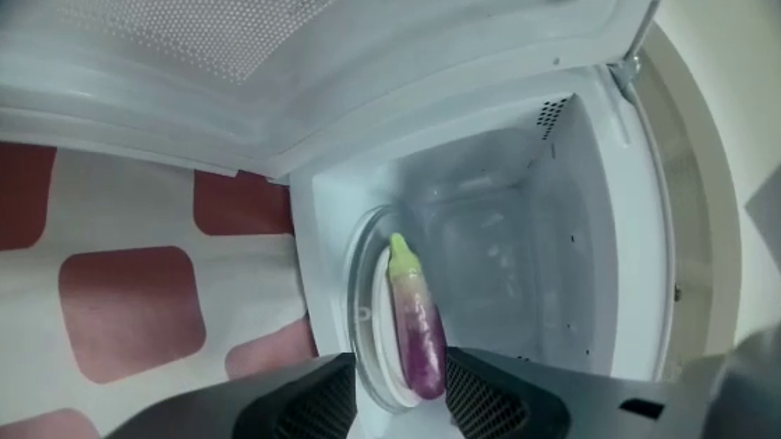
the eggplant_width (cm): 4
